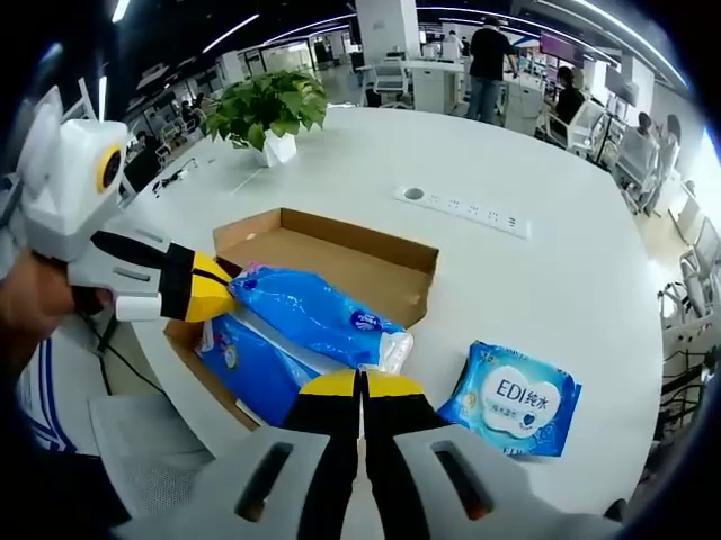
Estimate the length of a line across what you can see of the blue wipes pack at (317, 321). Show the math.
Physical span ≈ 4.0 cm
Edges: (302, 347), (337, 290)
Span in pixels = sqrt((337 - 302)^2 + (347 - 290)^2) = 67 px
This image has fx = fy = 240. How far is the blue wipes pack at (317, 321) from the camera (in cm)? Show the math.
Depth = focal length * physical span / span in pixels = 240 * 4.0 / 67 = 14.3 cm
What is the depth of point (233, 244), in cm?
34.9
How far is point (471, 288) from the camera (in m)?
0.33
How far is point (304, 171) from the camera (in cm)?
60.4
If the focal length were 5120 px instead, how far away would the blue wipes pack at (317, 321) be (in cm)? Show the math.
Depth = focal length * physical span / span in pixels = 5120 * 4.0 / 67 = 305.7 cm
